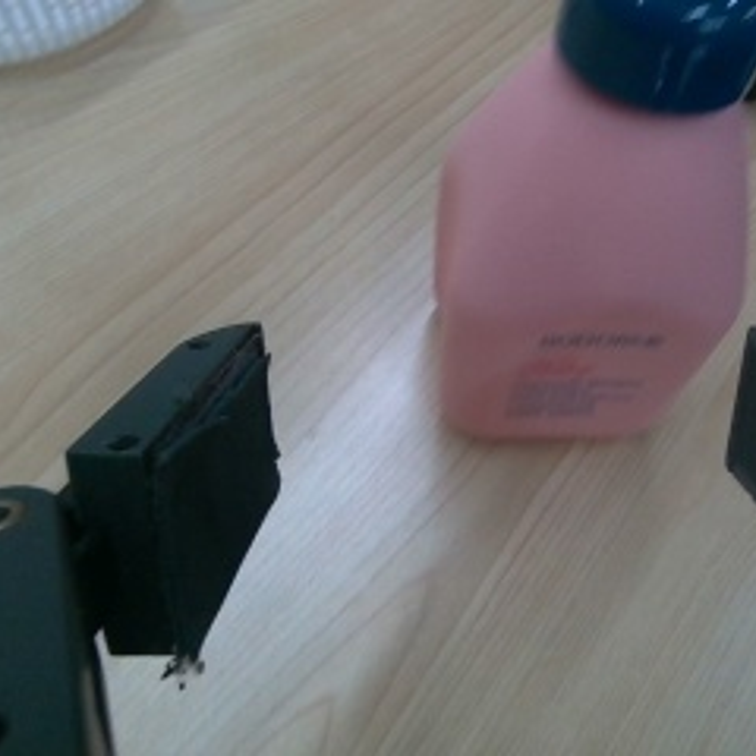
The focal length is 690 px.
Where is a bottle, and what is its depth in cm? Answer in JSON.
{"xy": [590, 209], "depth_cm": 13.5}
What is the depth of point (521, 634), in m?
0.18
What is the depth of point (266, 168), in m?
0.26
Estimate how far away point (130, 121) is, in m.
0.26
